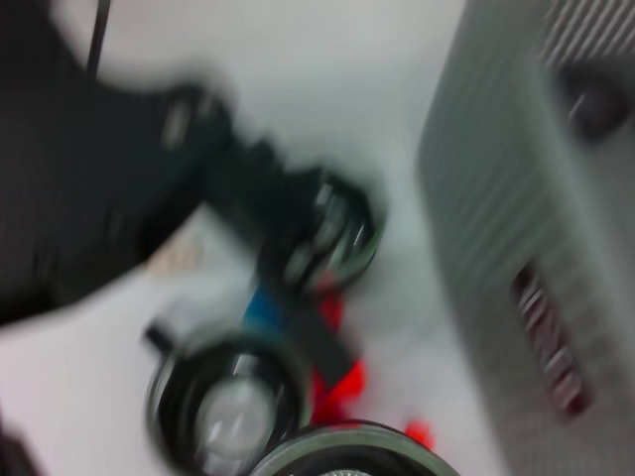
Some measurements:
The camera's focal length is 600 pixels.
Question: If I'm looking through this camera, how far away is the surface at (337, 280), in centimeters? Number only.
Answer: 30.7

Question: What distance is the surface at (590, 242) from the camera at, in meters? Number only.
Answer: 0.195

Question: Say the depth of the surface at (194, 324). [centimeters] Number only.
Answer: 34.2

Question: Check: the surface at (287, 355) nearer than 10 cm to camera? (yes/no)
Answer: no

